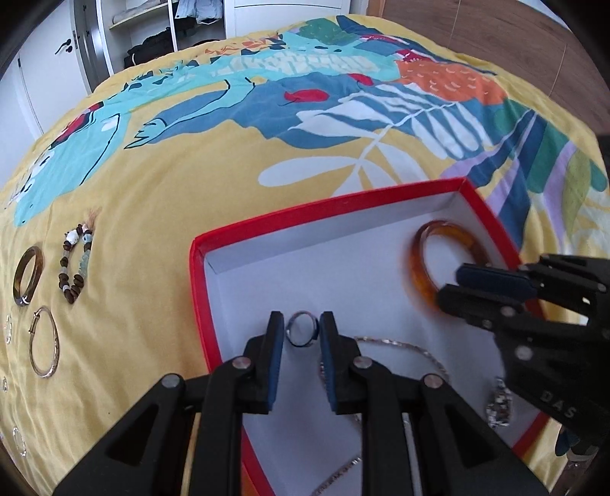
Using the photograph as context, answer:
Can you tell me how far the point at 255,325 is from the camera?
5.04 inches

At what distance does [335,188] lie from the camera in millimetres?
176

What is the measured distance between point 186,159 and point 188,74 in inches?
15.02

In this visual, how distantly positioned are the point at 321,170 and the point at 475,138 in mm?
266

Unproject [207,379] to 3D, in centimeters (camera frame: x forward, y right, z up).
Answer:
(7.4, -3.6, -4.6)

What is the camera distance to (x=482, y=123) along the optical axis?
0.845 feet

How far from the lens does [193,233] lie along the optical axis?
153mm

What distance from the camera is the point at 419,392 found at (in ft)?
0.207

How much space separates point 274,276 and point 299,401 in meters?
0.075

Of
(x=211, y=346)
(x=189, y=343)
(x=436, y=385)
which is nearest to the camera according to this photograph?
(x=436, y=385)

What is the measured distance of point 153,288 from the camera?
0.132 metres

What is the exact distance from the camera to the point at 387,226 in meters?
0.160

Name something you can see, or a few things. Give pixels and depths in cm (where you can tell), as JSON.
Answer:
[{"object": "open wardrobe", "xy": [167, 27]}, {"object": "red-walled box", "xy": [201, 289], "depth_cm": 10.7}, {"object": "beaded bracelet", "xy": [74, 275]}, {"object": "brown bangle", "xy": [27, 276]}, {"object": "silver chain", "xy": [403, 344]}, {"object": "sparkling pendant", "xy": [500, 406]}]

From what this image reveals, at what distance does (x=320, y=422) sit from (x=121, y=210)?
0.227 metres

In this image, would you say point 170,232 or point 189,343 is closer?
point 189,343

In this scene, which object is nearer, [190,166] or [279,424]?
[279,424]

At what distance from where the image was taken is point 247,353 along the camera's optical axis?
3.56 inches

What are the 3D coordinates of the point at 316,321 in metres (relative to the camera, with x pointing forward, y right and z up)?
(0.128, 0.008, -0.036)
